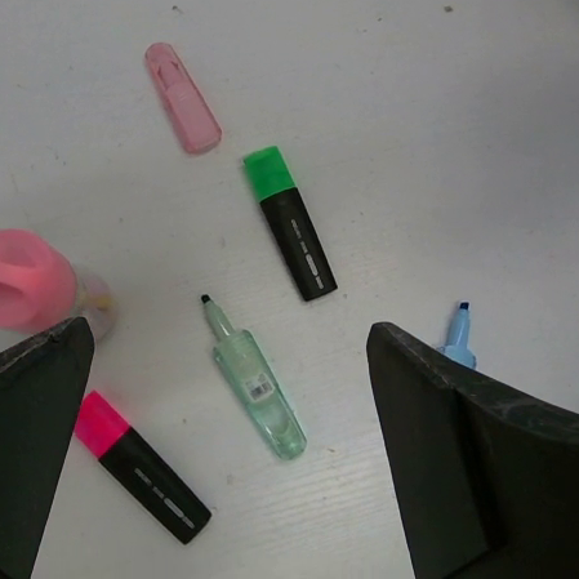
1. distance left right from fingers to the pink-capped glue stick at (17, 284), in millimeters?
Something like 84 mm left.
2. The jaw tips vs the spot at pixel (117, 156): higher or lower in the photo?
In the photo, the jaw tips appear lower than the spot at pixel (117, 156).
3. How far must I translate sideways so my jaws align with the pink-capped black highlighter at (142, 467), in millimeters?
56 mm left, approximately.
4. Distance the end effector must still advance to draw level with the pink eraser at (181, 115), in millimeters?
218 mm along the approach axis.
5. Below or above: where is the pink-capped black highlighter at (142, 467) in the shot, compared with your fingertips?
In the shot, the pink-capped black highlighter at (142, 467) is below the fingertips.
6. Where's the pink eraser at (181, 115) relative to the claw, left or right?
Should be left.
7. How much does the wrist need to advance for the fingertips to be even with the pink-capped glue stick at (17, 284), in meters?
That'd be 0.039 m.
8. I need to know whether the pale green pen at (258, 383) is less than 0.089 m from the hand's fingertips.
No
